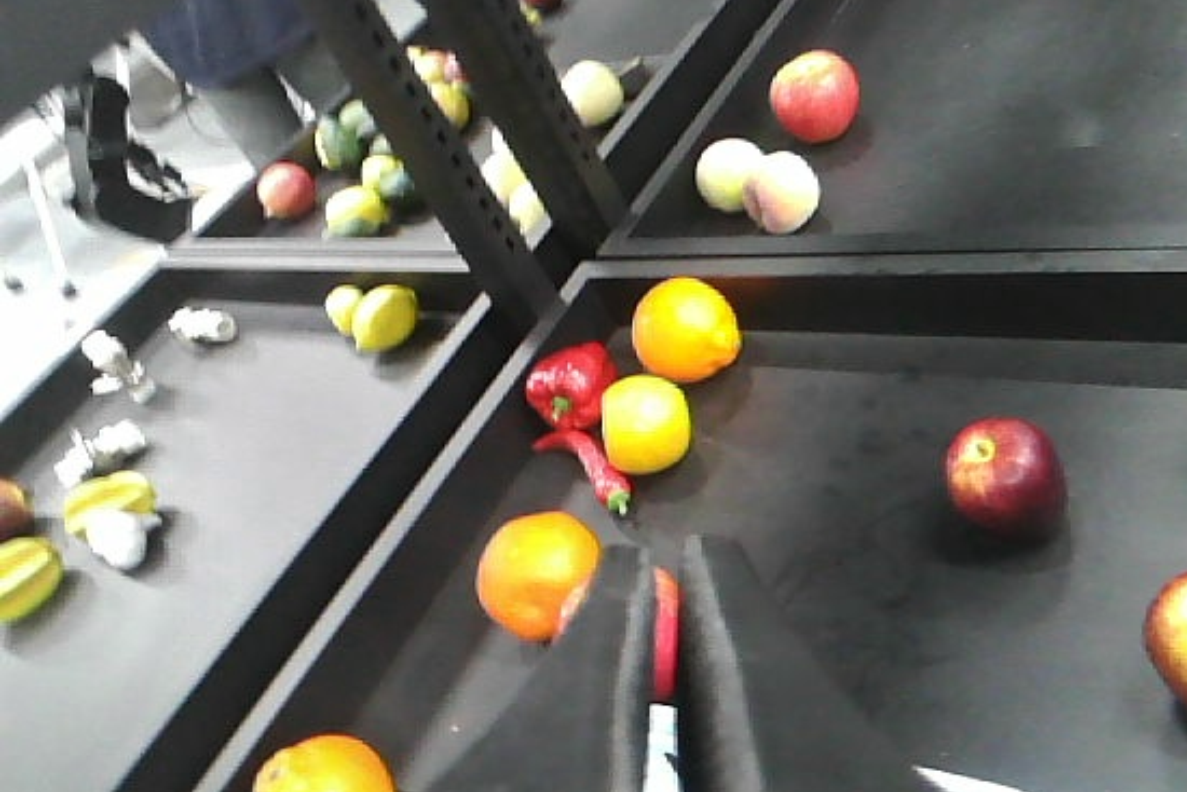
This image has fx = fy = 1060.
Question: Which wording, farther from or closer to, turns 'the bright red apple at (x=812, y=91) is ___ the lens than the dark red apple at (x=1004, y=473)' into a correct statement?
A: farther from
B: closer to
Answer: A

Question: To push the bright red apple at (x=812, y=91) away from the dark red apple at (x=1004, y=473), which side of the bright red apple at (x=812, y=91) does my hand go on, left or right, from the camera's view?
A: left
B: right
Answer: B

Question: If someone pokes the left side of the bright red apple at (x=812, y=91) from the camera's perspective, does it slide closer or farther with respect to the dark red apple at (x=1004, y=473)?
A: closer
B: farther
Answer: A

